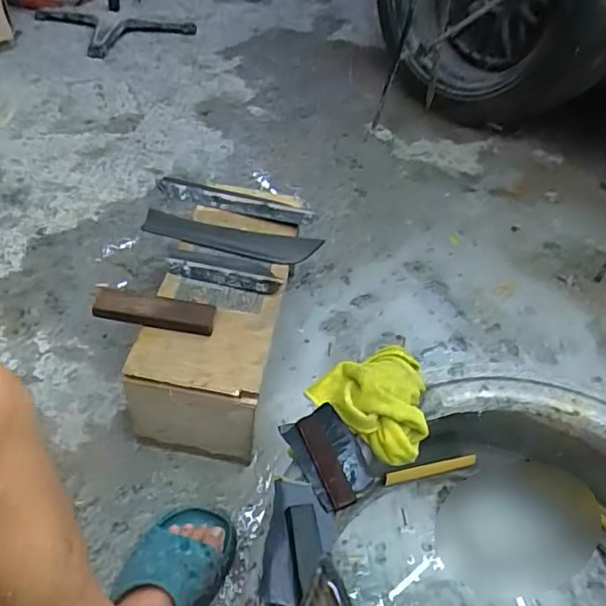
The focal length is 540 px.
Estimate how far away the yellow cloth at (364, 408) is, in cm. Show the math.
Edge pixels: (323, 375), (418, 456)
True size ≈ 14.5 cm
Size in the image = √((418 − 323)² + (456 − 375)²) = 125 px
Depth = focal length × true size / size in the image = 540 × 14.5 / 125 = 62.6 cm
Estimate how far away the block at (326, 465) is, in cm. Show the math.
Edge pixels: (307, 415), (353, 504)
True size ≈ 11.0 cm
Size in the image = √((353 − 307)² + (504 − 415)²) = 100 px
Depth = focal length × true size / size in the image = 540 × 11.0 / 100 = 59.4 cm
